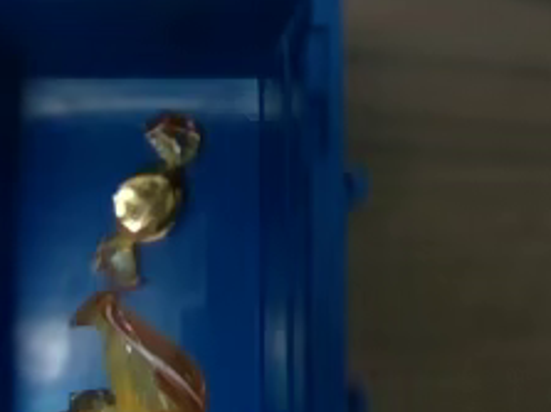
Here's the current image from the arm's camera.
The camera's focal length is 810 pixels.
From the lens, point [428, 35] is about 0.287 m away.
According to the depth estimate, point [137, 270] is 0.255 m from the camera.
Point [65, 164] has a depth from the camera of 0.257 m.
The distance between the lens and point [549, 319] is 0.283 m.
